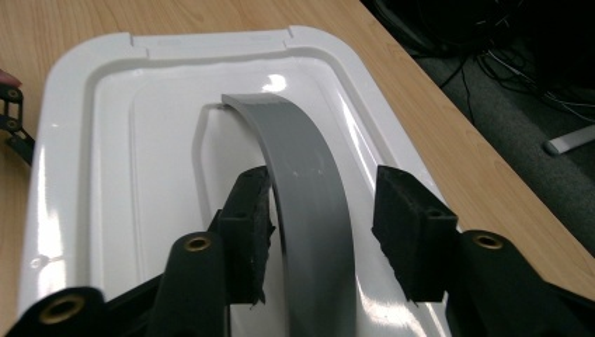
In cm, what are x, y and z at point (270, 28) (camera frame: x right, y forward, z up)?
(-3.5, 39.6, 18.2)

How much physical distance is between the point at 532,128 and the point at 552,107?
0.769ft

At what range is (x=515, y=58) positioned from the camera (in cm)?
163.9

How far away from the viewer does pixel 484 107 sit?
1.407 meters

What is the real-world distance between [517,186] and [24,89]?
51.3 centimetres

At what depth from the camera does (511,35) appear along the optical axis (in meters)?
1.629

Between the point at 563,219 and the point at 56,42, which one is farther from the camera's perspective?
the point at 563,219

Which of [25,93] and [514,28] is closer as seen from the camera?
[25,93]

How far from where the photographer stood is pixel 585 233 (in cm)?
113.7

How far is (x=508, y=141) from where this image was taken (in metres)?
1.319

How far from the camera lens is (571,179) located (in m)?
1.268

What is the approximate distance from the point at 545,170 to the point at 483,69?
1.954 feet

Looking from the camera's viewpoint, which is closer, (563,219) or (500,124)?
(563,219)

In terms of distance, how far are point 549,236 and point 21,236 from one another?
1.539ft

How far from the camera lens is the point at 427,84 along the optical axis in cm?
39.4

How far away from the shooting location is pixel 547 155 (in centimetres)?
131.6

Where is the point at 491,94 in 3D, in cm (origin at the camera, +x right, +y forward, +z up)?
(94.0, 146.2, 35.6)

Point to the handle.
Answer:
(309,174)
